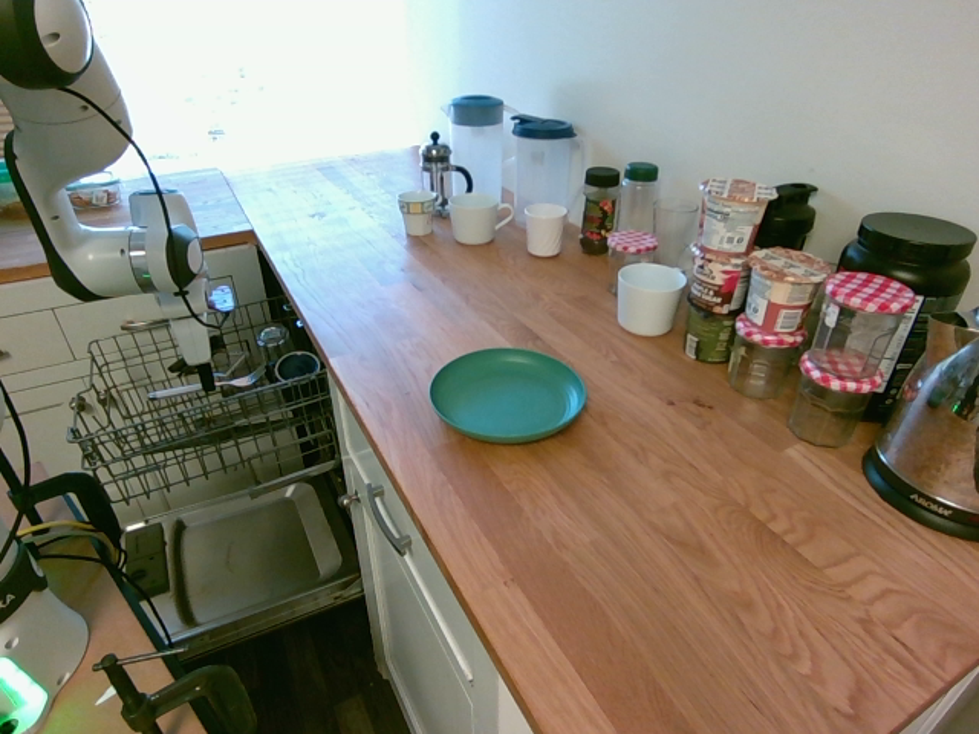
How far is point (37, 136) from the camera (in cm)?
62.4
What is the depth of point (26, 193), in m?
0.695
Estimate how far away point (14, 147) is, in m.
0.659
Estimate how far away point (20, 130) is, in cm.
63.0
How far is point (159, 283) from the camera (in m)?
0.829
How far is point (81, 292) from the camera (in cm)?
81.4
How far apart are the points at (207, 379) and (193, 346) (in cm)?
14.1
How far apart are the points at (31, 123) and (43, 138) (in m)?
0.018
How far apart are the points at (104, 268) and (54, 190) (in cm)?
13.0
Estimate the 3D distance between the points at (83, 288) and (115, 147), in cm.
24.3
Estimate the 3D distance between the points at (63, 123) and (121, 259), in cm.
22.5
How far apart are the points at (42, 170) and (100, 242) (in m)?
0.150
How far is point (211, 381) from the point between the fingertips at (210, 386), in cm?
1.9
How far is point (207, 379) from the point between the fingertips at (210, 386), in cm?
2.3
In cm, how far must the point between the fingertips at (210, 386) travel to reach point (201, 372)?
4.3
